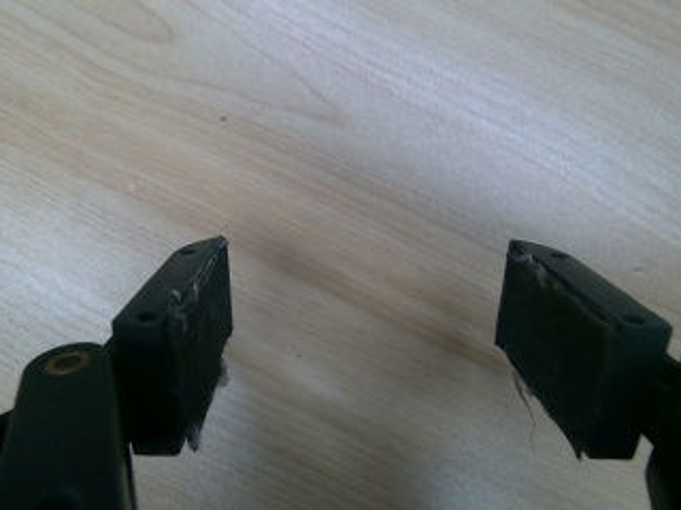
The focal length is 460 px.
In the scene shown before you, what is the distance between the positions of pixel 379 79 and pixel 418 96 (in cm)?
1.1

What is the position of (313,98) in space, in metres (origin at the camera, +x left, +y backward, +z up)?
(0.007, -0.120, 0.041)

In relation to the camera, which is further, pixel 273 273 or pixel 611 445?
pixel 273 273

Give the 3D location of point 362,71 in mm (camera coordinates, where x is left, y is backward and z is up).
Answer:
(-6, -121, 48)

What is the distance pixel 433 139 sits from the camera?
120 mm

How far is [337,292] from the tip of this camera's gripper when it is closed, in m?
0.008

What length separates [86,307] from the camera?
0.386 ft

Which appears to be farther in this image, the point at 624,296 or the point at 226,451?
the point at 226,451

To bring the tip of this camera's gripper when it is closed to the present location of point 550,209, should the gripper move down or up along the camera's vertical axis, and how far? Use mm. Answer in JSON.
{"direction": "up", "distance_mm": 20}

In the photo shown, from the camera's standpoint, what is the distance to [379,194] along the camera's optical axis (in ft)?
0.390

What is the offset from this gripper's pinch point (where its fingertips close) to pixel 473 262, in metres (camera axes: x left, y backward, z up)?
(-0.028, -0.006, 0.007)

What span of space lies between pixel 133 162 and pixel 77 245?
0.026m

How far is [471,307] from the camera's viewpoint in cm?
11.8

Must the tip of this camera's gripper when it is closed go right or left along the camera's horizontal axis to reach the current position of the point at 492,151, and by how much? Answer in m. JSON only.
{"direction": "right", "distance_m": 0.034}

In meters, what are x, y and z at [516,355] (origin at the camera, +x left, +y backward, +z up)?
(-0.035, -0.093, -0.020)

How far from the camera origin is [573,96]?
12.1 cm

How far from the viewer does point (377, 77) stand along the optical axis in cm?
12.1

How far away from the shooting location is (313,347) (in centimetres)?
11.7

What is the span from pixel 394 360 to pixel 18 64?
0.125 meters

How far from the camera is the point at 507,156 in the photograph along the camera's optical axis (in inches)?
4.71

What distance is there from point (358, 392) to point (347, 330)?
1.6cm

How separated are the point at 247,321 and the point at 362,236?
37 mm

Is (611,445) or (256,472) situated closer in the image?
(611,445)

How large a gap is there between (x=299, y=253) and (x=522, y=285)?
0.054m

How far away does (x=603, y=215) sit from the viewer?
0.120 m
